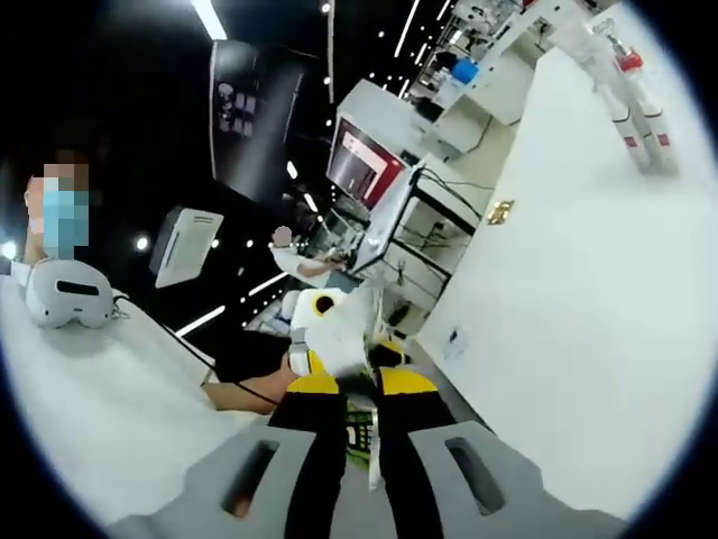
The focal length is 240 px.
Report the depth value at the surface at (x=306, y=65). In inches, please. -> 15.8
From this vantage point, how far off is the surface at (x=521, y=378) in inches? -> 8.0
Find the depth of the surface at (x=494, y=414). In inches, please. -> 8.1
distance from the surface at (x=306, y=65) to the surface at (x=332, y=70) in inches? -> 146.5
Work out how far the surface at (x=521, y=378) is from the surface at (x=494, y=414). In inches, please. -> 2.1
